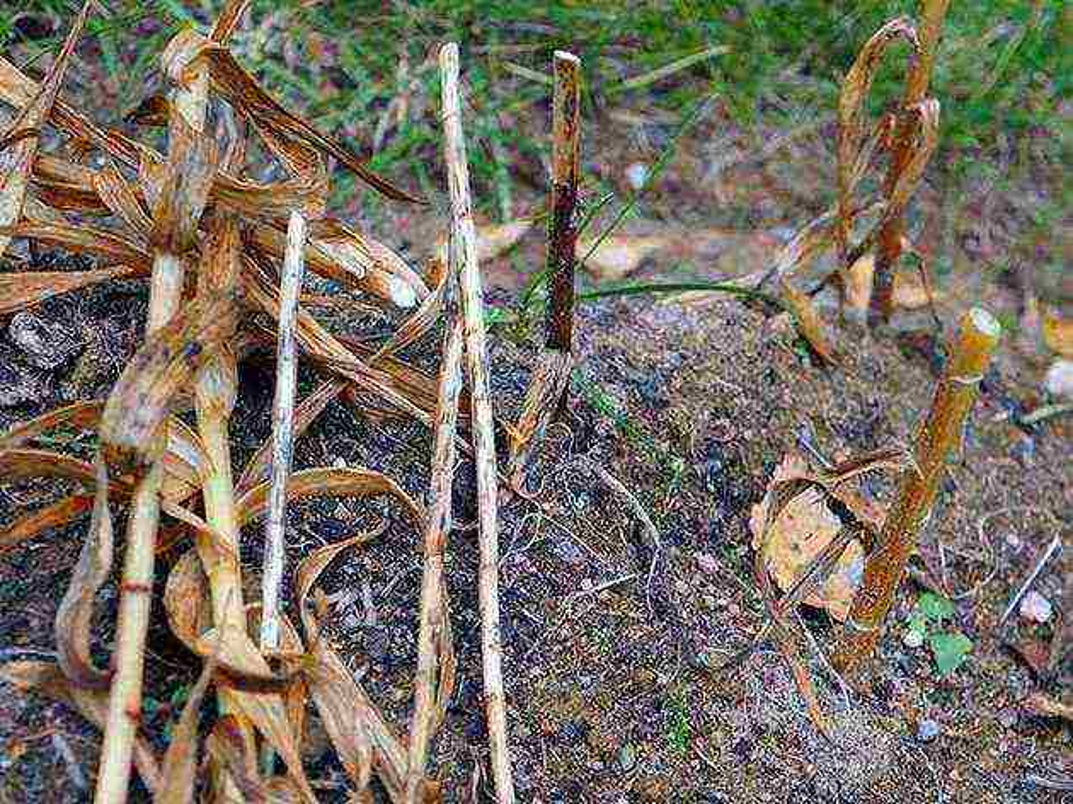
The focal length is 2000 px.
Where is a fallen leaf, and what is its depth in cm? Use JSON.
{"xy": [86, 593], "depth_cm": 74.2}
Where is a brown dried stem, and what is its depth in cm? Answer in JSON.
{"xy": [281, 433], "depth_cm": 80.4}
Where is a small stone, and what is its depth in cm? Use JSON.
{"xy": [41, 341], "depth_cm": 88.1}
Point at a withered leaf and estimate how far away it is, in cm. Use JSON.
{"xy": [263, 104], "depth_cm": 88.1}
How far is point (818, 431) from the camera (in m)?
1.022
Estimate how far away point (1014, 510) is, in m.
1.064
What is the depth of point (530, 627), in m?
0.866
